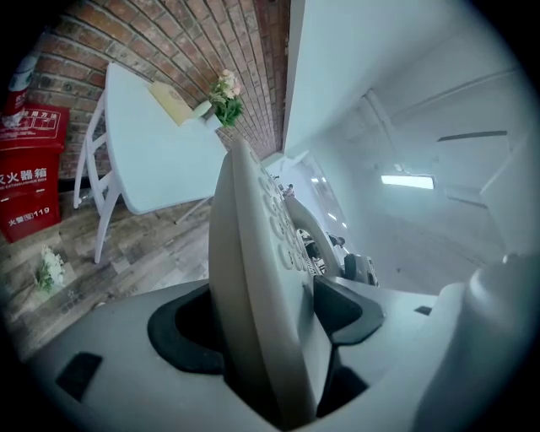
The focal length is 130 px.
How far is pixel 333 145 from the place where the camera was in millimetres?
2816

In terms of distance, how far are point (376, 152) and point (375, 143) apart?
0.186 meters

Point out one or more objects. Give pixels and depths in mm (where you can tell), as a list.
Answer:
- table (151, 151)
- telephone (254, 271): 64 mm

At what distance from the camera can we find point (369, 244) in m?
3.107

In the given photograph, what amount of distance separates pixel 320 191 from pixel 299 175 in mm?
766

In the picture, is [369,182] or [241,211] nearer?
[241,211]

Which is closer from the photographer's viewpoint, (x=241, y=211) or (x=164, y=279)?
(x=241, y=211)

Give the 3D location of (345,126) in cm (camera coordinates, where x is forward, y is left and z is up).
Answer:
(240.1, -180.9, 216.9)

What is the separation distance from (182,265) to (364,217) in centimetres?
396.3

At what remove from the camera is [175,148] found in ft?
1.064

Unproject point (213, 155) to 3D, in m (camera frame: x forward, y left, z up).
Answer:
(0.598, 0.295, 0.320)

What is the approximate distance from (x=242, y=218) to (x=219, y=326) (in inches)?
2.79

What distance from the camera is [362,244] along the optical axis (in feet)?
10.546

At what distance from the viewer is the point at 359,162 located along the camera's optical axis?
2724 mm

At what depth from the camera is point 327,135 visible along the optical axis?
2782 millimetres

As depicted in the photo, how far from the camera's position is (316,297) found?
0.093 metres

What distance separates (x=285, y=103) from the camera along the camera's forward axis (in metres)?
1.019

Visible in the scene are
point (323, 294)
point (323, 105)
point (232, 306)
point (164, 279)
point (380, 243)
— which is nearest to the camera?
point (232, 306)
